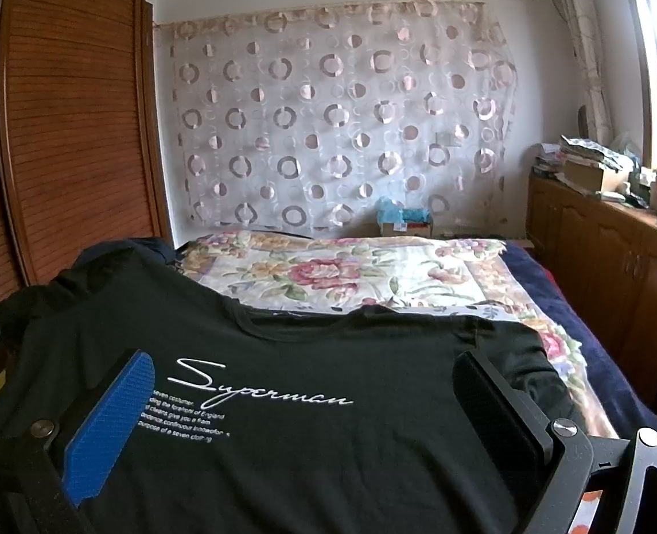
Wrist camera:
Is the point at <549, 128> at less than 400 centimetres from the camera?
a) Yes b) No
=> a
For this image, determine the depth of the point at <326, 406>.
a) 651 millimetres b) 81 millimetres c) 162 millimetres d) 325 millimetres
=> d
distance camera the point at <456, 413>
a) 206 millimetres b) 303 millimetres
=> b
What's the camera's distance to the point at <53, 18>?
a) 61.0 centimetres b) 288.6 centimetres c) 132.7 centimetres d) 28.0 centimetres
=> a
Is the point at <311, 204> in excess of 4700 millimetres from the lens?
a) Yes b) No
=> b
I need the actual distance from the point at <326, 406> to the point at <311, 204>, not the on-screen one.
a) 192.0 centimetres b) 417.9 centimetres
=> a
